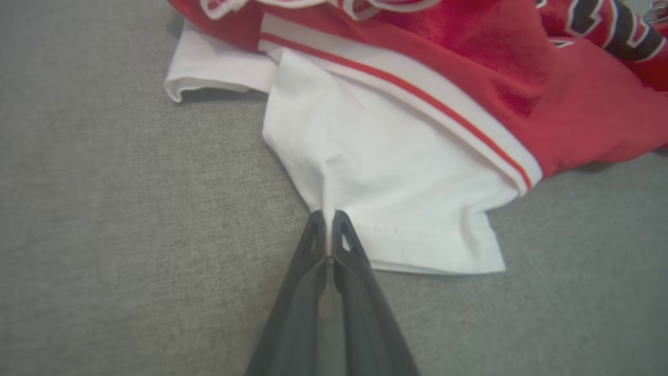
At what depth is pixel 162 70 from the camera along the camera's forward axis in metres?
0.13

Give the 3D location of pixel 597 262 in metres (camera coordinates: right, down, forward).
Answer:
(0.156, 0.038, 0.144)

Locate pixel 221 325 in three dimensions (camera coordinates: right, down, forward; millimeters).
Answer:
(-41, 46, 91)

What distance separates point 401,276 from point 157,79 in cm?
15.3

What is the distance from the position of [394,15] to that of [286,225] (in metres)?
0.11

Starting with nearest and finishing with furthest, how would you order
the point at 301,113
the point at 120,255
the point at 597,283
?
the point at 120,255 < the point at 301,113 < the point at 597,283

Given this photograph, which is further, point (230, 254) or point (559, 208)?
point (559, 208)

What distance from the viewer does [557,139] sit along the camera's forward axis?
0.13m

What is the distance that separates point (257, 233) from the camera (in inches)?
4.13

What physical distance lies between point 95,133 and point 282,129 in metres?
0.08

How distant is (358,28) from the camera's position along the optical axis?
121mm

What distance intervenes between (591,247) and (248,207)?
0.646 feet

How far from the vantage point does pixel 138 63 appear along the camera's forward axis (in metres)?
0.13

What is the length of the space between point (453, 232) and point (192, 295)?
111 millimetres

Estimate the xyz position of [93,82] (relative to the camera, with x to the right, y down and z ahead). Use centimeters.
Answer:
(-11.8, -5.6, 11.9)

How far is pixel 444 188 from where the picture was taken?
12.0cm

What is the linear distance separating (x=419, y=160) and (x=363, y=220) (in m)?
0.04

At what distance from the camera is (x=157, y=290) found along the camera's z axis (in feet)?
0.29

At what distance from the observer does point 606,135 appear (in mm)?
141

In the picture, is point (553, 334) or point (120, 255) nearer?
point (120, 255)

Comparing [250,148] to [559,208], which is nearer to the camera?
[250,148]

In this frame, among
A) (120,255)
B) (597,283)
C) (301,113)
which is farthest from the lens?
(597,283)

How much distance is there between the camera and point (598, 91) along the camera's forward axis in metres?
0.15
